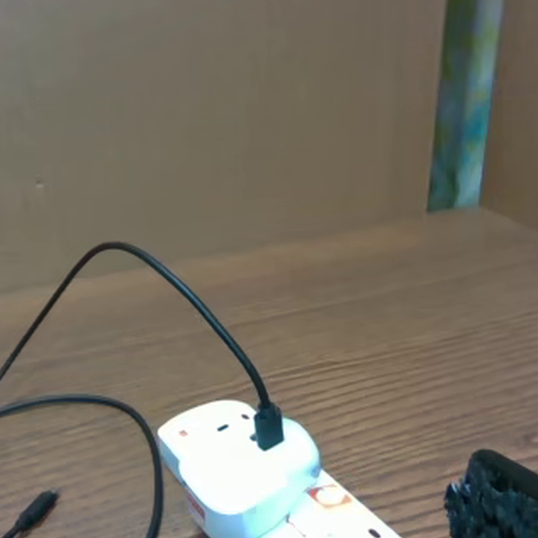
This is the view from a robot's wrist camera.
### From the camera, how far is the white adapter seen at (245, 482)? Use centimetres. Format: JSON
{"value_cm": 26.4}

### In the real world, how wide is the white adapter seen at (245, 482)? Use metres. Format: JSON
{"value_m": 0.068}

